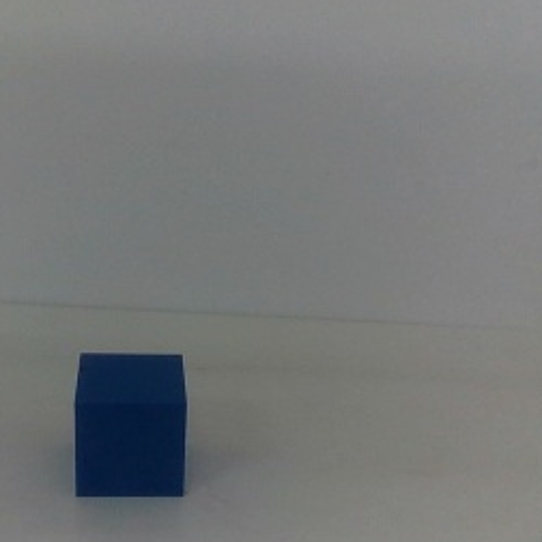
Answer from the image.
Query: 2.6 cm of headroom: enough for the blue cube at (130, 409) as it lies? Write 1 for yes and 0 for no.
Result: 0
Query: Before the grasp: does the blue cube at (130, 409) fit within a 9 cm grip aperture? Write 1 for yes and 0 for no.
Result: 1
